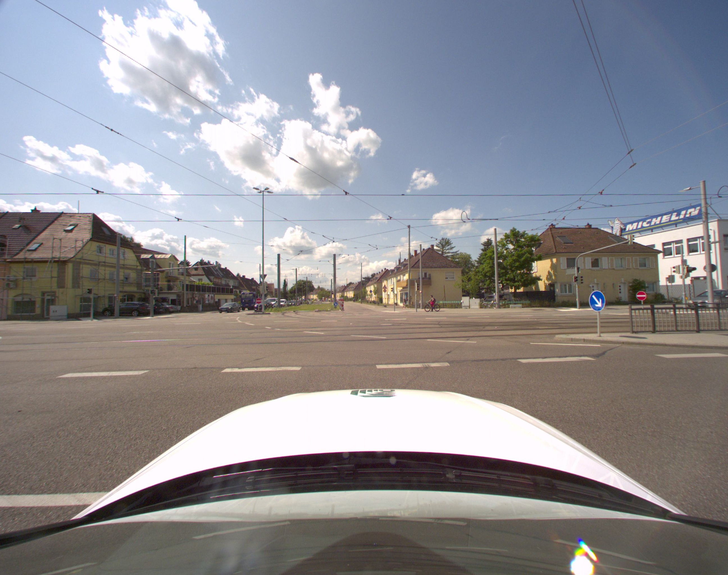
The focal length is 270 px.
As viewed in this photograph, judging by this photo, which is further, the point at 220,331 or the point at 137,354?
the point at 220,331

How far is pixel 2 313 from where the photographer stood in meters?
28.7

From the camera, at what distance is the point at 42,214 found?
3406 centimetres

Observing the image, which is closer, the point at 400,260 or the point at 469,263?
the point at 400,260

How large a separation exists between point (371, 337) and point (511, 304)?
25420 millimetres

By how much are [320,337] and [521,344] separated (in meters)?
6.55

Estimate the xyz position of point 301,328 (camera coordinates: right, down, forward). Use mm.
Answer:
(-3311, 2047, 13305)

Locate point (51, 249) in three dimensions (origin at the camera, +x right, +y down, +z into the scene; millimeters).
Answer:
(-35364, -3961, 30336)

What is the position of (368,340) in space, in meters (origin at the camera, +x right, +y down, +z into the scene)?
(-0.03, 1.79, 9.02)

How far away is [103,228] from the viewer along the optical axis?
34670 mm

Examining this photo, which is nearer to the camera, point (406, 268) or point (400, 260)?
point (406, 268)

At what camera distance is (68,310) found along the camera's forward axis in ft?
95.2

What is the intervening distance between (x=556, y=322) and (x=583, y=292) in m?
23.0

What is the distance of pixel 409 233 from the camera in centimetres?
4026

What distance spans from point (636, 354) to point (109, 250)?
4846 cm

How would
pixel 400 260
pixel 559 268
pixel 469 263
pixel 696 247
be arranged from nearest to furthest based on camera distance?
pixel 559 268 < pixel 696 247 < pixel 400 260 < pixel 469 263

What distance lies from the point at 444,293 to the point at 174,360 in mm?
42751

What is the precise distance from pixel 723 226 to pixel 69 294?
76.8 m

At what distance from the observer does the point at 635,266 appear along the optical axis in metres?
31.7

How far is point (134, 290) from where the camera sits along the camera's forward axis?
124 feet

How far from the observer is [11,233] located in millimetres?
31754

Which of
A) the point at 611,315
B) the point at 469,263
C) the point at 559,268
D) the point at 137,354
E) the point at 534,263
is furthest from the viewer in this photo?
the point at 469,263

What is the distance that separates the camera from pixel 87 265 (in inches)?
1233
